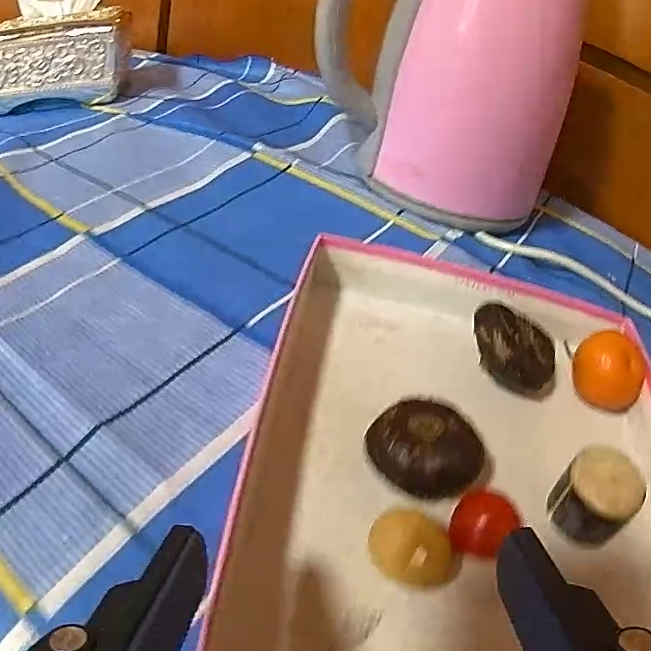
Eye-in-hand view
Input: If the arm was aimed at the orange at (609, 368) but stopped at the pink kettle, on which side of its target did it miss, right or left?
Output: left
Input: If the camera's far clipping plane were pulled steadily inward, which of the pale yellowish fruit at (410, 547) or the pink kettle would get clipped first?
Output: the pink kettle
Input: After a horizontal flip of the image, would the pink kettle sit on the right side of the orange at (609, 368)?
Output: yes
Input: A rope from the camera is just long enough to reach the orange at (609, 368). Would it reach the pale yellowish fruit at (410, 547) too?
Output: yes
